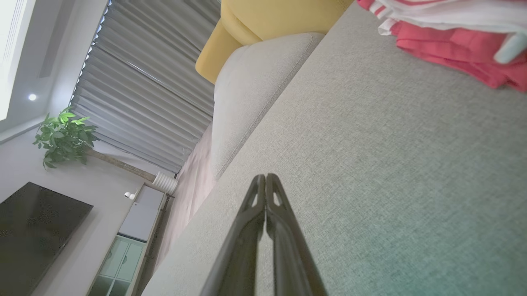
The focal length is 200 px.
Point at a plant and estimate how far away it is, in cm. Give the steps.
Location: (61, 137)
Edge pixels: (52, 167), (75, 115)
Apparent size = sqrt((75 - 52)^2 + (167 - 115)^2) = 57 px
Real size: about 75.9 cm
Distance = focal length * real size / apparent size = 200 * 75.9 / 57 = 266.3 cm
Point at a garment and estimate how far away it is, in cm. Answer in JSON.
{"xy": [453, 36], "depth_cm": 12.1}
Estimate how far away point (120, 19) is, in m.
2.79
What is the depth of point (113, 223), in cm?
242.8
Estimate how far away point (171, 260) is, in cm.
43.9
